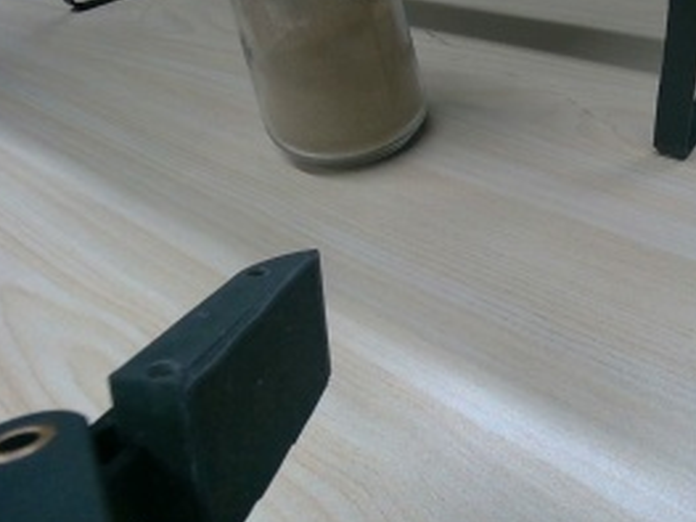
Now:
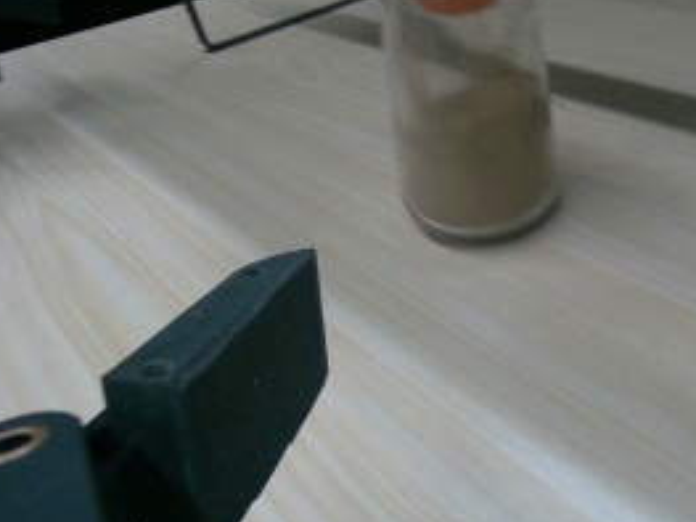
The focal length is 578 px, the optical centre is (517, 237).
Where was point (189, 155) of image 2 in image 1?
[47, 111]
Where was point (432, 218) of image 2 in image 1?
[296, 146]
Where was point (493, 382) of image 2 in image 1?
[352, 290]
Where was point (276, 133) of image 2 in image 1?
[145, 85]
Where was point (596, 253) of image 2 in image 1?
[464, 168]
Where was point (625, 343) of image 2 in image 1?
[484, 244]
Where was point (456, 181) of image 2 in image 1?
[315, 105]
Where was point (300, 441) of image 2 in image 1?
hidden
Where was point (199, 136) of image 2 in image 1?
[59, 92]
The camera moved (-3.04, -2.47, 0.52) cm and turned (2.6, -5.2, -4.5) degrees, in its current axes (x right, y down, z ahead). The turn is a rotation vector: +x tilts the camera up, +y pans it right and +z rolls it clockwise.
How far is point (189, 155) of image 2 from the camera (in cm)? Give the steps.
Same point in image 1: (47, 111)
Lens distortion: small
Without the rotation = (47, 111) rotated by (-2.6, 5.2, 4.5) degrees = (141, 114)
Parallax in x = 141 - 189 = -48 px
Pixels from centre = 141 - 517 = -376 px
Depth = (focal length * move right - pixels from centre * move ahead) / parallax = (578 * (-3.04) - (-376) * 0.52) / (-48) = (-1757.12 - (-195.52)) / (-48) = -1561.6 / (-48) = 32.5 cm
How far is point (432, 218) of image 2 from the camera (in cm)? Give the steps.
Same point in image 1: (296, 146)
Lens distortion: small
Without the rotation = (296, 146) rotated by (-2.6, 5.2, 4.5) degrees = (362, 161)
Parallax in x = 362 - 432 = -70 px
Pixels from centre = 362 - 517 = -155 px
Depth = (focal length * move right - pixels from centre * move ahead) / parallax = (578 * (-3.04) - (-155) * 0.52) / (-70) = (-1757.12 - (-80.6)) / (-70) = -1676.52 / (-70) = 24.0 cm
